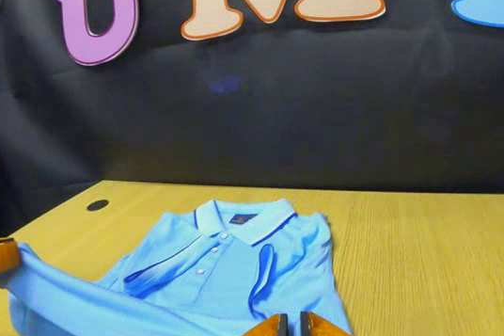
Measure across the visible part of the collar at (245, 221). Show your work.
Physical size ~ 14.7 cm
Edge pixels: (196, 223), (286, 221)
Size in the image = sqrt((286 - 196)**2 + (223 - 221)**2) = 90 px
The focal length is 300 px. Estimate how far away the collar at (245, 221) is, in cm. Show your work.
Distance = focal length * physical size / size in the image = 300 * 14.7 / 90 = 49.0 cm
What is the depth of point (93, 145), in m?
0.611
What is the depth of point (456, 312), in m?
0.267
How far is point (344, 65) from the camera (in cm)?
46.1
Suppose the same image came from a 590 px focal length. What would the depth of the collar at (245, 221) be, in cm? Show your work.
Distance = focal length * physical size / size in the image = 590 * 14.7 / 90 = 96.4 cm
